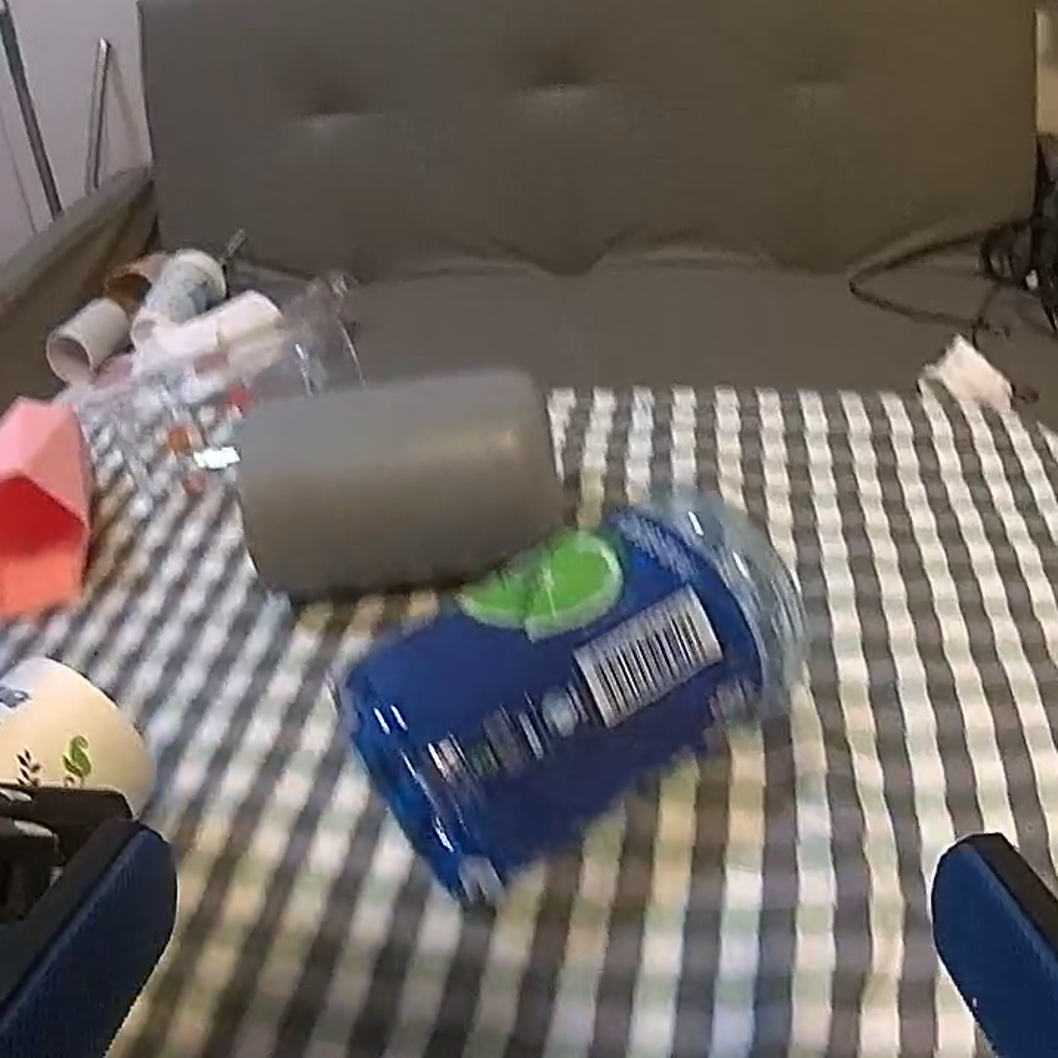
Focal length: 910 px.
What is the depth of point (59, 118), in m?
1.151
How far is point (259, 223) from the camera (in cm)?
110.7
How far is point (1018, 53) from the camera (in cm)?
85.3
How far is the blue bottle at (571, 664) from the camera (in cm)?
21.7
